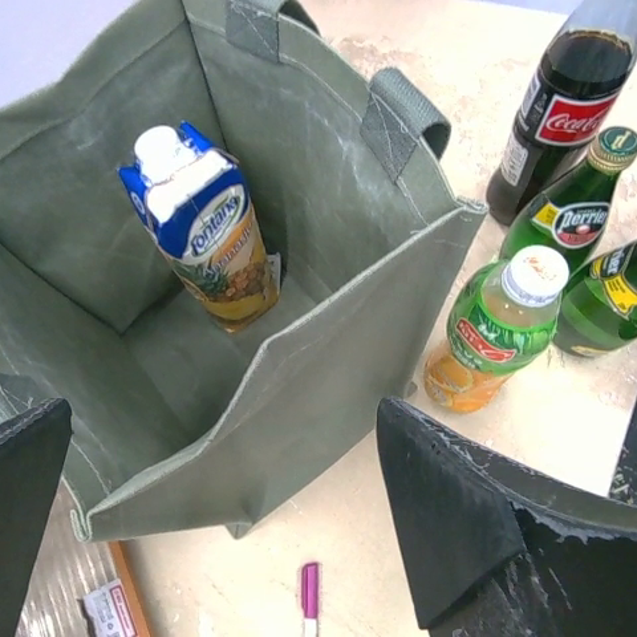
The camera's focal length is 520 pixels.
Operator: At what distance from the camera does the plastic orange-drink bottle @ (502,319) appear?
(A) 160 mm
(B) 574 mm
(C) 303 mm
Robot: C
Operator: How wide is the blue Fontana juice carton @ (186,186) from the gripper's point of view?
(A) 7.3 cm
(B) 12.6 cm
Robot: A
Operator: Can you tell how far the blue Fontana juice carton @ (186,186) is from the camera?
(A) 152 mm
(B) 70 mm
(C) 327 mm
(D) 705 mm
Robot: C
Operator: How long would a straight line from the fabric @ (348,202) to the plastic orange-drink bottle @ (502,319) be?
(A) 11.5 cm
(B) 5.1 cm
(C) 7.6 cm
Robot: A
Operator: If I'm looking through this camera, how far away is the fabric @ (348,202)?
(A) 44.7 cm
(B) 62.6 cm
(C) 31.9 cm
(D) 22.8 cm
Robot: C
